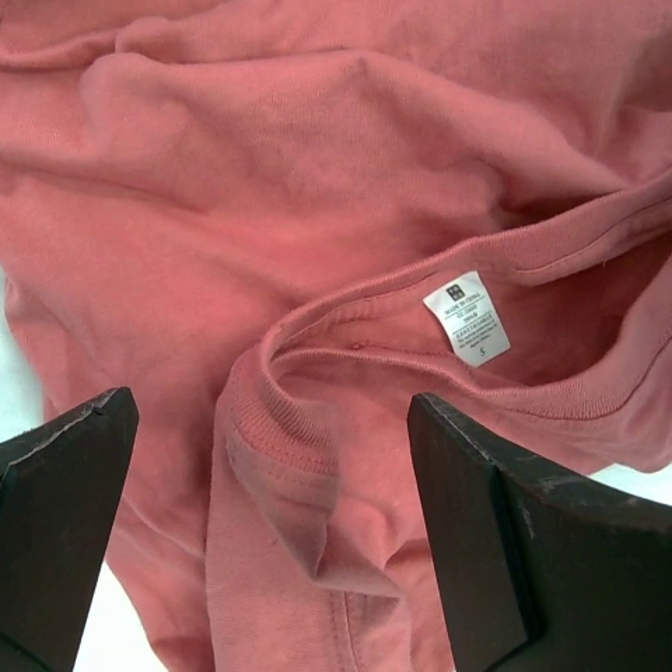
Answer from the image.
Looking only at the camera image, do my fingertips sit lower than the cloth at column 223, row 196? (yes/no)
yes
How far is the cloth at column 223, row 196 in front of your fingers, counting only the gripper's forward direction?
70 mm
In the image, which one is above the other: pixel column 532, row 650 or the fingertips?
the fingertips
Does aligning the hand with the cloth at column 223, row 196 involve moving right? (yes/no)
no
